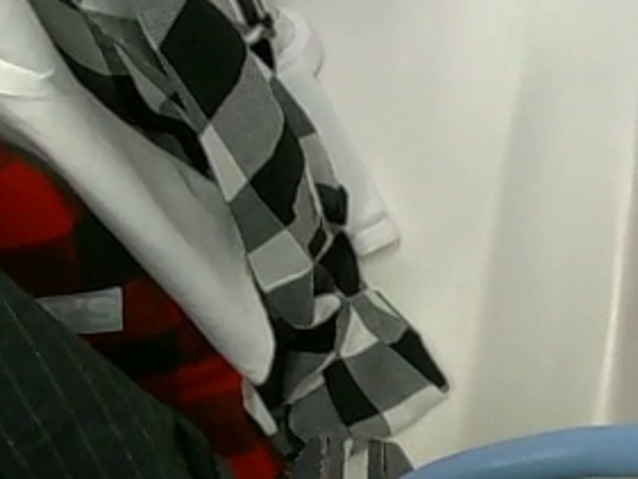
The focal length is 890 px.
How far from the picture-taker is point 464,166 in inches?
23.01

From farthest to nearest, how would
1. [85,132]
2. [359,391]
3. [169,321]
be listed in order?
1. [359,391]
2. [169,321]
3. [85,132]

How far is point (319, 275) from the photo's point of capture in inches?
19.22

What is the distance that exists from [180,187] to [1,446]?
0.13 metres

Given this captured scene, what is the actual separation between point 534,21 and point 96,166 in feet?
1.33

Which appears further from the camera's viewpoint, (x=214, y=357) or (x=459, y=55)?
(x=459, y=55)

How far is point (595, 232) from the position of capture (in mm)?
540

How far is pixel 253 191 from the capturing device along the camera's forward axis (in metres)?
0.38

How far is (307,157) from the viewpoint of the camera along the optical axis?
1.406ft

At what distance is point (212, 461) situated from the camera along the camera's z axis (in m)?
0.39

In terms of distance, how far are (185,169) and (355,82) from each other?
10.30 inches

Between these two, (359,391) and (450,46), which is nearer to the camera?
(359,391)

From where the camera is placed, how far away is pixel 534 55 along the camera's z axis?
622mm

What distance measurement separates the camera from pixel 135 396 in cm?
35.0

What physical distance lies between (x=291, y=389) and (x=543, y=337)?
15.0 cm

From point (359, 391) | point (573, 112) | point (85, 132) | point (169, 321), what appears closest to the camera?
point (85, 132)

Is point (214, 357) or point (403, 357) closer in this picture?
point (214, 357)

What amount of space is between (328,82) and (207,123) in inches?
12.55

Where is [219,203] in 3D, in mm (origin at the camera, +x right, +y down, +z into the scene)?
(-45, -16, 413)

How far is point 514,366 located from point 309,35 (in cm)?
27.7

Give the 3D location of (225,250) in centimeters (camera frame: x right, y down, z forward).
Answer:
(-4.2, 0.6, 41.0)

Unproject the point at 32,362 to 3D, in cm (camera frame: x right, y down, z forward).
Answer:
(-9.9, 4.3, 31.0)

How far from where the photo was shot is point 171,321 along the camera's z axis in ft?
1.33
